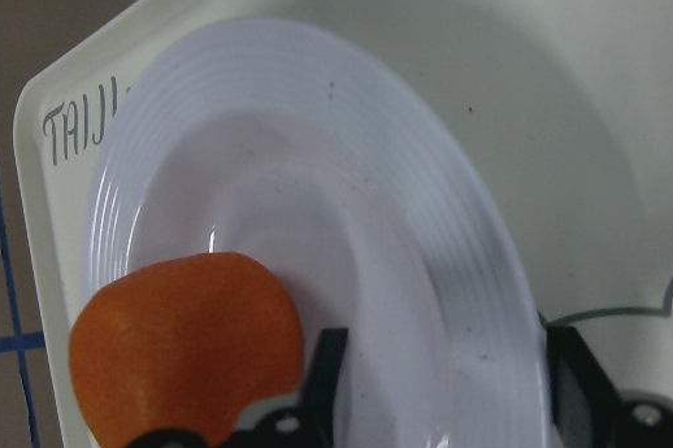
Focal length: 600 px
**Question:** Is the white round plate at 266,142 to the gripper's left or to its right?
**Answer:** Left

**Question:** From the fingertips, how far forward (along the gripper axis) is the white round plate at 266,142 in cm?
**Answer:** 6.5 cm

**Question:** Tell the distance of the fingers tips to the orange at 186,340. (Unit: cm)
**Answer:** 8.0 cm

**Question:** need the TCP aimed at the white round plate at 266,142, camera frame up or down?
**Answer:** Up

